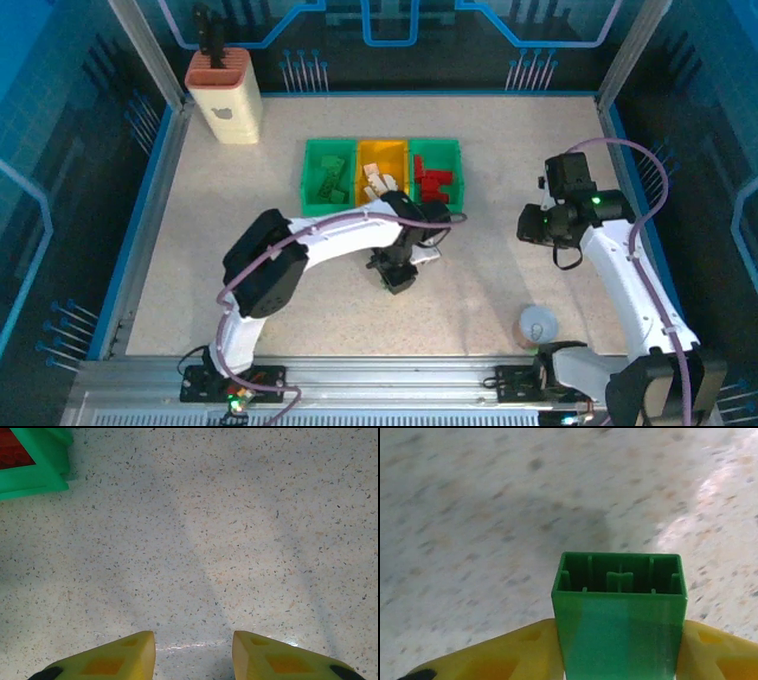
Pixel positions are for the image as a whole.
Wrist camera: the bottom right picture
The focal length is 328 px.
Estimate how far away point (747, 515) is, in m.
0.111
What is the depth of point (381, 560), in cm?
12.3
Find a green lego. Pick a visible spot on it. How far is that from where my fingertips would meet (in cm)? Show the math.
Where the fingertips would meet: pixel (618, 638), depth ≈ 9.3 cm
Green lego: pixel (619, 620), depth ≈ 8.3 cm
Forward = object depth - fingertip depth = 8.3 - 9.3 = -1.0 cm
Right of the fingertips ≈ 0.0 cm
Down from the fingertips ≈ -0.8 cm
Distance = √(forward² + right² + down²) = √((-1.0)² + 0.0² + (-0.8)²) = 1.3 cm
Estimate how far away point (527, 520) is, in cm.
11.3
